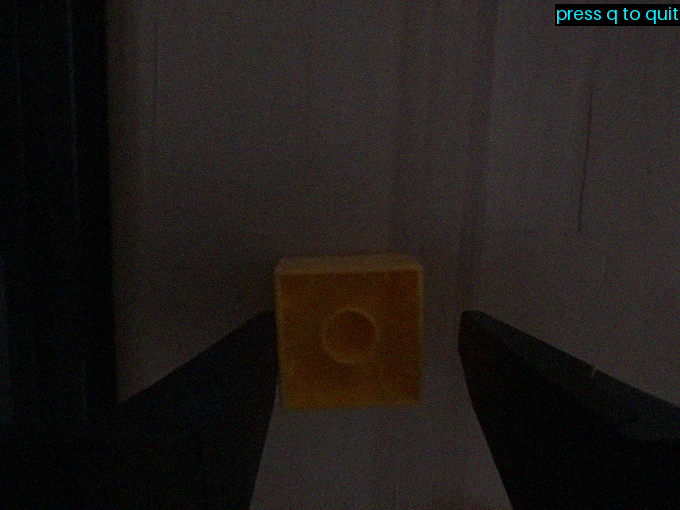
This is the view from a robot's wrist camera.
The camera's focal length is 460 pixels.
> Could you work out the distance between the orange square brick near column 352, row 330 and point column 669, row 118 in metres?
0.100 m
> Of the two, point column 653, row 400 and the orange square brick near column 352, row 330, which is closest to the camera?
Point column 653, row 400
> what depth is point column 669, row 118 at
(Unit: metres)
0.121 m
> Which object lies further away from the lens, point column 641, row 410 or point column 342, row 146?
Point column 342, row 146
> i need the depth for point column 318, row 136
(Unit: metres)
0.118 m
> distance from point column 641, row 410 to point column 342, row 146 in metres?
0.085 m
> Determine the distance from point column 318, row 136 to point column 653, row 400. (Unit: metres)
0.089 m
